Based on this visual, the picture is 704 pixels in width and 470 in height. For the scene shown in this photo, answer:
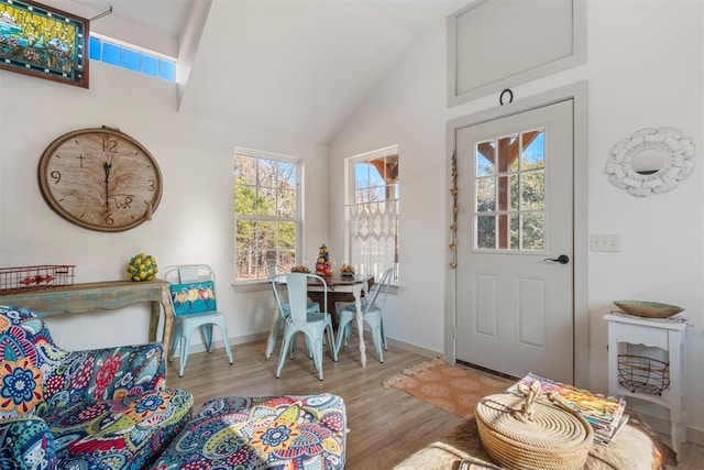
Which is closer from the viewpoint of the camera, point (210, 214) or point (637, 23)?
point (637, 23)

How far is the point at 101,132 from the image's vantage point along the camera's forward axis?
290 cm

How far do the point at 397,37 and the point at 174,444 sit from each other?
371cm

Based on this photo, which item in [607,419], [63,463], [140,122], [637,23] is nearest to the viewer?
[63,463]

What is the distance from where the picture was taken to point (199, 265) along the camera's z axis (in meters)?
3.46

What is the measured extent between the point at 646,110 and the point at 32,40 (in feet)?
14.3

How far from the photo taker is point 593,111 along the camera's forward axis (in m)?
2.34

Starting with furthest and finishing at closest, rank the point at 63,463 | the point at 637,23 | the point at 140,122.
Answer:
the point at 140,122 > the point at 637,23 > the point at 63,463

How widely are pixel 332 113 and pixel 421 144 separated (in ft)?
4.16

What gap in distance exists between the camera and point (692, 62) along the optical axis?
1.97m

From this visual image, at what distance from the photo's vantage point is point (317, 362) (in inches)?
108

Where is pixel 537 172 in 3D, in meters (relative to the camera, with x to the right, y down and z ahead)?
(1.45, -0.49, 2.66)

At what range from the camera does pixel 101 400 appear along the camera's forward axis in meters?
1.49

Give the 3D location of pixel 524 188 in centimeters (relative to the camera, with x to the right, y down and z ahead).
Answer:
(138, -37, 273)

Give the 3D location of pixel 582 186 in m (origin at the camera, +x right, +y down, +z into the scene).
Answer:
(1.61, -0.34, 2.38)

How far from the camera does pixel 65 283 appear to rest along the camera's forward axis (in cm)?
272

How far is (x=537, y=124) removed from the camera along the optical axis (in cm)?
263

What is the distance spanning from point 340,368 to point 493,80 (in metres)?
2.81

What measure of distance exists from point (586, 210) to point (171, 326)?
10.9 feet

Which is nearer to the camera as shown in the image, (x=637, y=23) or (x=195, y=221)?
(x=637, y=23)

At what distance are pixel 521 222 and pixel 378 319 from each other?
1520 mm

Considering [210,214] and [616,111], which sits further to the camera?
[210,214]

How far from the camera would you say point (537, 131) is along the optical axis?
265 centimetres
